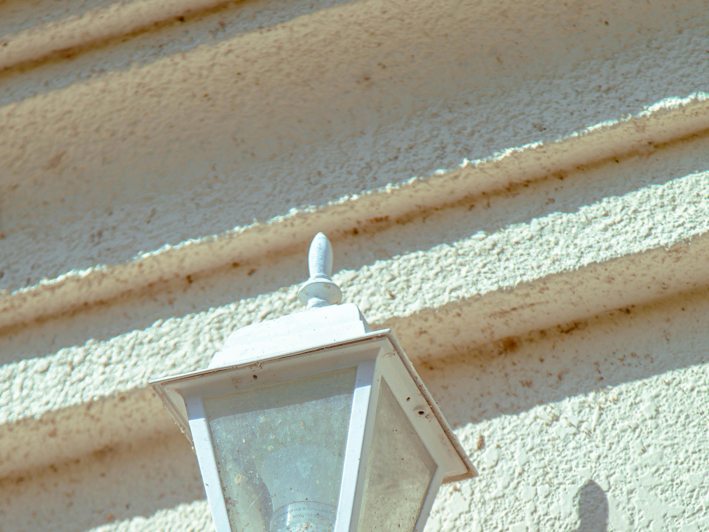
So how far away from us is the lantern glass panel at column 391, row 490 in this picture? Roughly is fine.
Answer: The lantern glass panel at column 391, row 490 sits about 100 cm away.
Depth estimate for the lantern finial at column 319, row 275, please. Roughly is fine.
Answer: Close to 107 cm.
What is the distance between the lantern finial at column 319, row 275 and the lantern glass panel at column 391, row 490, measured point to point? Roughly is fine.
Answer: 15 cm
